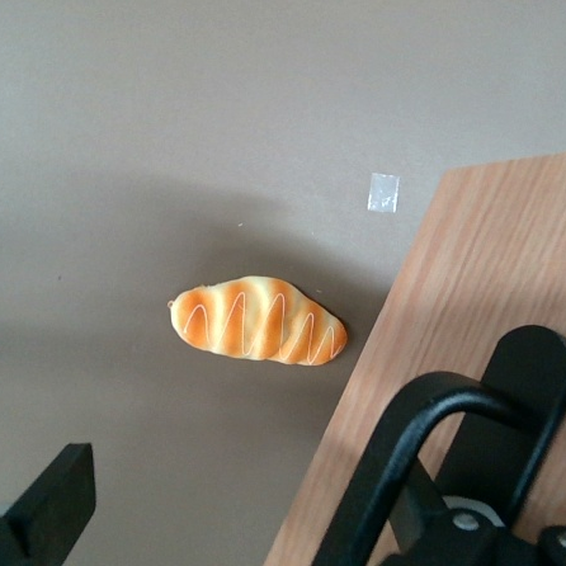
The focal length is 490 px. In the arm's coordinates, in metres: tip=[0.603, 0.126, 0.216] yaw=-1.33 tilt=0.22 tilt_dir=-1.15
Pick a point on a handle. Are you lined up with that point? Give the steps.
Handle: at (401, 424)
Where the gripper would land: (195, 310)
Gap right in the image ≈ 0.034 m
Gap up in the image ≈ 0.020 m (as if seen from straight overhead; perspective puts the point's pixel below the landing spot)
Image right, in the arm's axes = (cos(yaw), sin(yaw)) = (cos(-1.33), sin(-1.33)) = (0.238, -0.971)
Image up, in the arm's axes = (-sin(yaw), cos(yaw)) = (0.971, 0.238)
Move = gap right * image right + gap up * image up = 0.034 * (0.238, -0.971) + 0.020 * (0.971, 0.238) = (0.028, -0.028) m
New position = tip + move = (0.603, 0.126) + (0.028, -0.028) = (0.631, 0.098) m
Length of the move = sqrt(0.028^2 + (-0.028)^2) = 0.040 m
Lined up (within 0.02 m)? 0.040 >= 0.02, so no
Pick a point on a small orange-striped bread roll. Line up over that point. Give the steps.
Small orange-striped bread roll: at (256, 320)
Where the gripper would land: (195, 310)
Gap right in the image ≈ 0.042 m
Gap up in the image ≈ -0.008 m
Image right, in the arm's axes = (cos(yaw), sin(yaw)) = (cos(-1.33), sin(-1.33)) = (0.238, -0.971)
Image up, in the arm's axes = (-sin(yaw), cos(yaw)) = (0.971, 0.238)
Move = gap right * image right + gap up * image up = 0.042 * (0.238, -0.971) + (-0.008) * (0.971, 0.238) = (0.002, -0.043) m
New position = tip + move = (0.603, 0.126) + (0.002, -0.043) = (0.605, 0.083) m
Length of the move = sqrt(0.002^2 + (-0.043)^2) = 0.043 m
Lined up to begin with (within 0.02 m)? 0.043 >= 0.02, so no
